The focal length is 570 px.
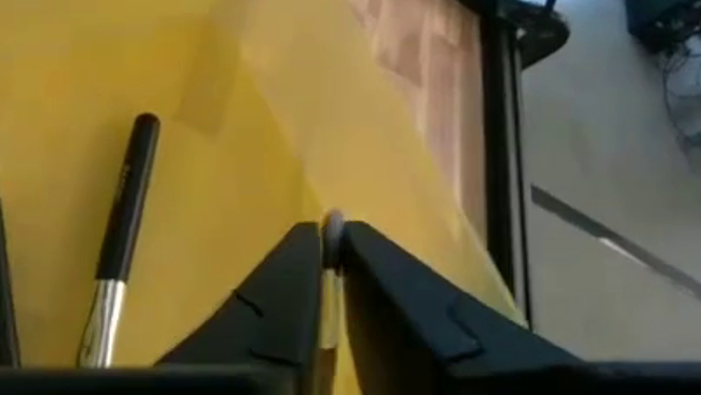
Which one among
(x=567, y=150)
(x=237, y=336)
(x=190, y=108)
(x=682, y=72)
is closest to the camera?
(x=237, y=336)

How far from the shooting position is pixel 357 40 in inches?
10.15

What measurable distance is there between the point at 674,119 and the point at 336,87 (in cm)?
320.6

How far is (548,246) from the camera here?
1.974 m

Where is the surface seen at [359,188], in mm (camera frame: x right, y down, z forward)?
(4, -5, 301)

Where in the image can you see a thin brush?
(331,281)

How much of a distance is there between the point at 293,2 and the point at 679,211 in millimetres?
2831

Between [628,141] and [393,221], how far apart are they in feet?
8.601

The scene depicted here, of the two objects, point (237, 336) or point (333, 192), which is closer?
point (237, 336)

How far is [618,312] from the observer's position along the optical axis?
6.904ft

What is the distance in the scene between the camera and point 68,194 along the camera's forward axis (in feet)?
0.683

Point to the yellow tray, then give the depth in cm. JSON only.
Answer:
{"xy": [169, 4], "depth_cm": 25.0}

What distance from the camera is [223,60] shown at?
0.276m

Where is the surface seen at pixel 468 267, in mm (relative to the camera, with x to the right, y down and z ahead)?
(51, 30, 259)

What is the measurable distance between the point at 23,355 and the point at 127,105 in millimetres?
108

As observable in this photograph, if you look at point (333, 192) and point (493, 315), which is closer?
point (493, 315)

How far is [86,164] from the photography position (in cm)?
21.6

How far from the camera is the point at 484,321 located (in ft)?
0.237

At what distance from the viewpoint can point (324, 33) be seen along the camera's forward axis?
0.269 metres
